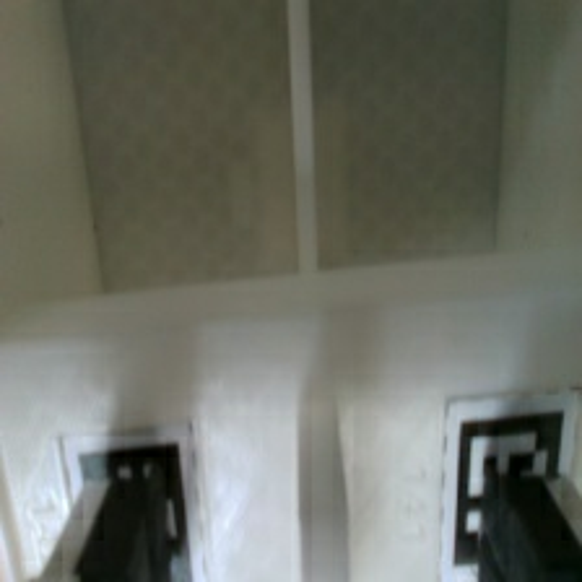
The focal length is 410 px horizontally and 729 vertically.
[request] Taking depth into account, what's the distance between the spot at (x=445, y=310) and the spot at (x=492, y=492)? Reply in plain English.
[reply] The spot at (x=445, y=310) and the spot at (x=492, y=492) sit about 21 mm from each other.
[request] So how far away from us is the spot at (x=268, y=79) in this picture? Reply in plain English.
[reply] The distance from the camera to the spot at (x=268, y=79) is 120 mm.
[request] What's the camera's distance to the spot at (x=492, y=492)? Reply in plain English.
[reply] The camera sees the spot at (x=492, y=492) at a depth of 77 mm.
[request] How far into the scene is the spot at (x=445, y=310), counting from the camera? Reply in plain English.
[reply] The distance from the camera to the spot at (x=445, y=310) is 75 mm.
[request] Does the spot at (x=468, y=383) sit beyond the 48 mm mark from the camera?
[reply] yep
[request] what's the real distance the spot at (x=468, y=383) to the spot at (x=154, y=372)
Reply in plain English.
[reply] The distance of the spot at (x=468, y=383) from the spot at (x=154, y=372) is about 58 mm.
